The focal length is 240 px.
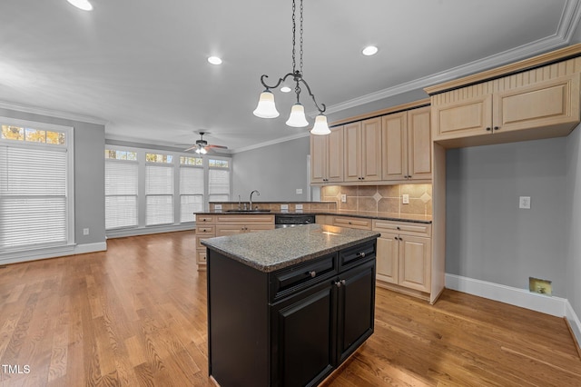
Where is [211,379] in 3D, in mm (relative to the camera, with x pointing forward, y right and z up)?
(1664, -544, -1271)

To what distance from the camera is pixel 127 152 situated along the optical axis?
6.81 m

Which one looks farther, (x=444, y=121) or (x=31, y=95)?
(x=31, y=95)

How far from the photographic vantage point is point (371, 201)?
3.82 metres

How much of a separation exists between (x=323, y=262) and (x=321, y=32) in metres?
2.10

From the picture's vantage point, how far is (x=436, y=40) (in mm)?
2393

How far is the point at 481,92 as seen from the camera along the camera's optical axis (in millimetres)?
2434

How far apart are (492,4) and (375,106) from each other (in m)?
1.87

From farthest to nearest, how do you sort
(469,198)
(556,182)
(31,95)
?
(31,95)
(469,198)
(556,182)

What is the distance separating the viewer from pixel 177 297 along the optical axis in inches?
116

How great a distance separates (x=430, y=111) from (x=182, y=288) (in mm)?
3836

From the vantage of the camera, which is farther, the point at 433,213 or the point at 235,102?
the point at 235,102

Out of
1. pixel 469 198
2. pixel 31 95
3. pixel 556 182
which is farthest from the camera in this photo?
pixel 31 95

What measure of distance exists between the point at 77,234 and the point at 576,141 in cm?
731

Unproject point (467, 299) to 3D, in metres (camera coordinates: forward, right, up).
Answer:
(2.85, 2.07, -1.24)

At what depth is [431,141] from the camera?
9.07ft

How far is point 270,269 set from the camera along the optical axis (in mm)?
1155

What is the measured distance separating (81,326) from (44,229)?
3.44 metres

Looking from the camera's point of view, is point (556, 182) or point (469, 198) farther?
point (469, 198)

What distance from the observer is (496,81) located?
2352 millimetres

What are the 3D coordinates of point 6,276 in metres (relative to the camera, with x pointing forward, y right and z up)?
(3.60, -4.20, -1.23)

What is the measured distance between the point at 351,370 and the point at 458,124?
254cm

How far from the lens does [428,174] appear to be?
2936 mm
